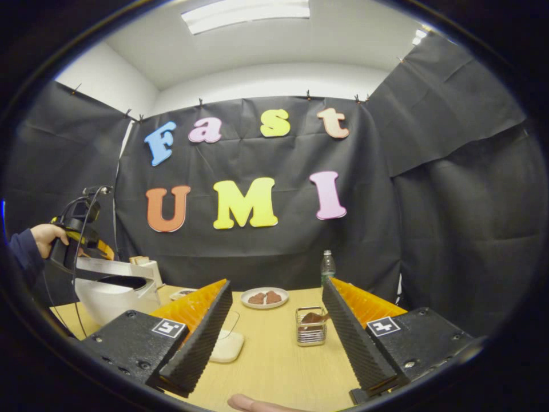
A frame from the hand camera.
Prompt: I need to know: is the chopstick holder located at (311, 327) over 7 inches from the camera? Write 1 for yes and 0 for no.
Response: 1

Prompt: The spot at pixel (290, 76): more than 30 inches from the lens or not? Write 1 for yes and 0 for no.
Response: 1

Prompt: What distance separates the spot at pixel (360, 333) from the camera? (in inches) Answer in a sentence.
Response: It's roughly 2.5 inches from the lens.

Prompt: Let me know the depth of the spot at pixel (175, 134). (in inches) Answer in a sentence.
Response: The spot at pixel (175, 134) sits about 40.8 inches away.

